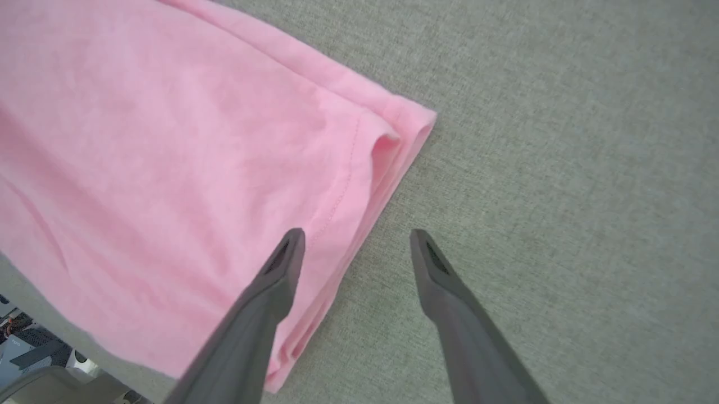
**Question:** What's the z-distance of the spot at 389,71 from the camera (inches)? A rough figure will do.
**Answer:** 5 inches

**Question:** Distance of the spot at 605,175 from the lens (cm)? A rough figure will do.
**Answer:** 13 centimeters

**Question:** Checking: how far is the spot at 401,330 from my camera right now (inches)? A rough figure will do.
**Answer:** 5 inches

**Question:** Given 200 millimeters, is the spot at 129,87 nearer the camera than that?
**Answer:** yes

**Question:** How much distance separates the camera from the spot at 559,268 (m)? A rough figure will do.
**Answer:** 0.13 meters

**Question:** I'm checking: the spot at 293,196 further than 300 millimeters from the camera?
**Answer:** no

